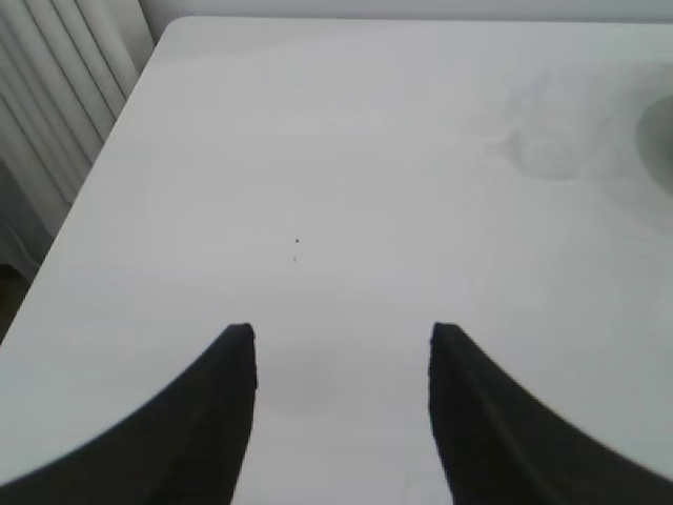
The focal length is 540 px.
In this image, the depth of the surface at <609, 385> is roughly 40.1 centimetres.
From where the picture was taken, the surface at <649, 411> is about 38.9 centimetres away.
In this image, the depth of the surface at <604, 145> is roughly 53.3 centimetres.
